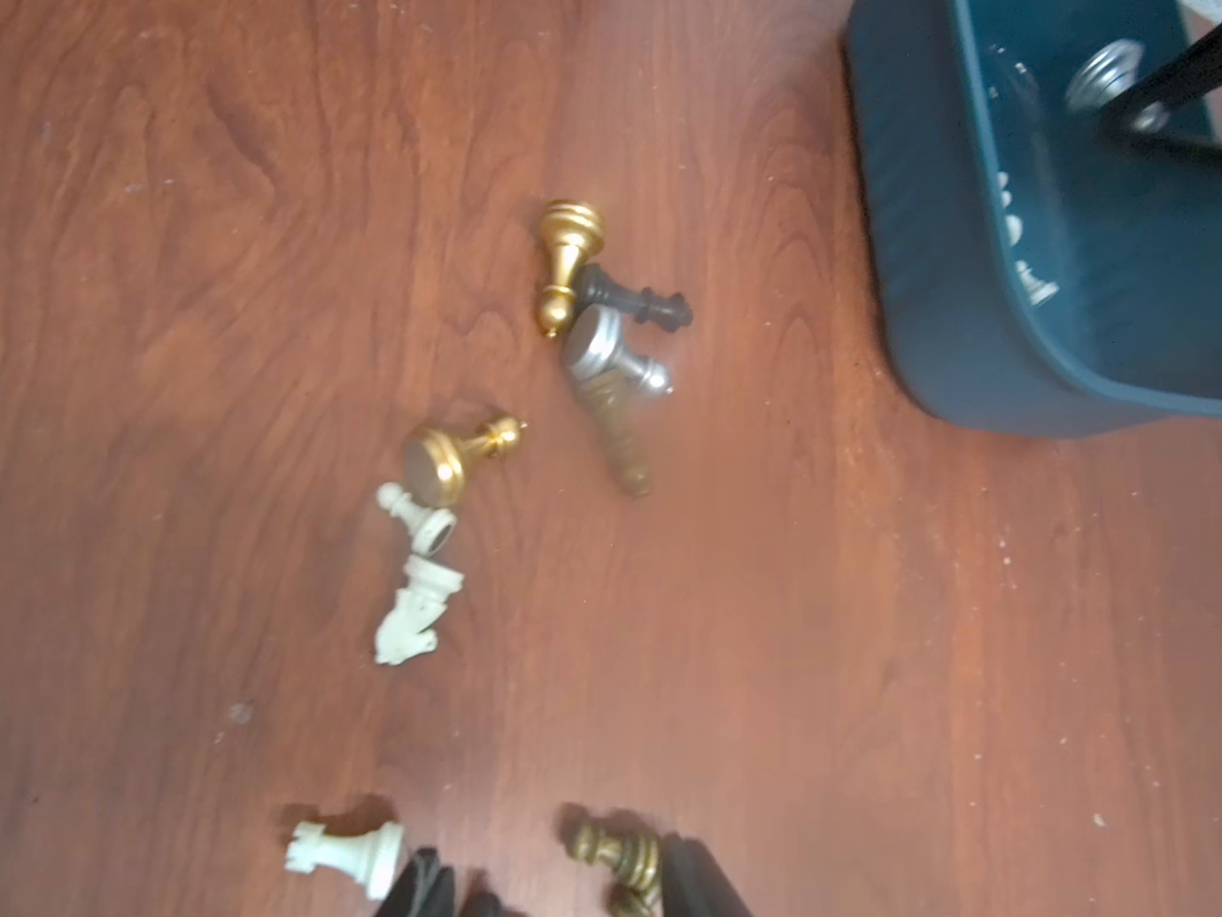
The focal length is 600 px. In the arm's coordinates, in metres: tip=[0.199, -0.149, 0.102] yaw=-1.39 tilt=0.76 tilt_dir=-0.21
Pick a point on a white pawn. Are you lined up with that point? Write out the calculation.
White pawn: pixel (426, 523)
Going straight down, the gripper lands at: (462, 759)
Gap right in the picture ≈ -0.017 m
Gap up in the picture ≈ 0.065 m
Picture right, in the arm's axes = (cos(yaw), sin(yaw)) = (cos(-1.39), sin(-1.39)) = (0.180, -0.984)
Picture up, in the arm's axes = (-sin(yaw), cos(yaw)) = (0.984, 0.180)
Move = gap right × picture right + gap up × picture up = -0.017 × (0.180, -0.984) + 0.065 × (0.984, 0.180) = (0.061, 0.028) m
New position = tip + move = (0.199, -0.149) + (0.061, 0.028) = (0.260, -0.121) m
Length of the move = √(0.061² + 0.028²) = 0.067 m
Lined up (within 0.02 m)? 0.067 ≥ 0.02, so no
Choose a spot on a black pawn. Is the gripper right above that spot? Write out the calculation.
Black pawn: pixel (644, 305)
Going straight down, the gripper lands at: (462, 759)
Gap right in the picture ≈ 0.061 m
Gap up in the picture ≈ 0.151 m
Picture right, in the arm's axes = (cos(yaw), sin(yaw)) = (cos(-1.39), sin(-1.39)) = (0.180, -0.984)
Picture up, in the arm's axes = (-sin(yaw), cos(yaw)) = (0.984, 0.180)
Move = gap right × picture right + gap up × picture up = 0.061 × (0.180, -0.984) + 0.151 × (0.984, 0.180) = (0.160, -0.033) m
New position = tip + move = (0.199, -0.149) + (0.160, -0.033) = (0.359, -0.182) m
Length of the move = √(0.160² + (-0.033)²) = 0.163 m
Lined up (within 0.02 m)? 0.163 ≥ 0.02, so no
